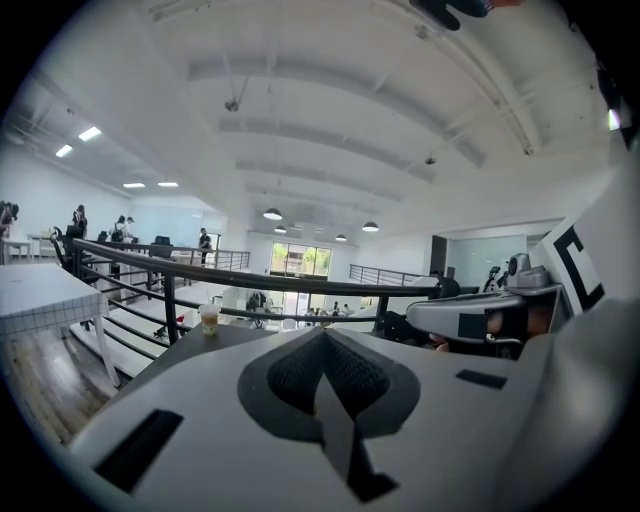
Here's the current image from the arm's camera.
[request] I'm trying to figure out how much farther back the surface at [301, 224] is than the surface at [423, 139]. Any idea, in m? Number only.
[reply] 4.61
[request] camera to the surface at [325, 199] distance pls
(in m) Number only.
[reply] 5.70
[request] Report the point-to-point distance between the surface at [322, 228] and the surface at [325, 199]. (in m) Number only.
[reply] 1.78
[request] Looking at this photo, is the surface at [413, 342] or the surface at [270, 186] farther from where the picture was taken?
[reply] surface at [270, 186]
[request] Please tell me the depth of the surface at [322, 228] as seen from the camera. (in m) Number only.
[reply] 7.23
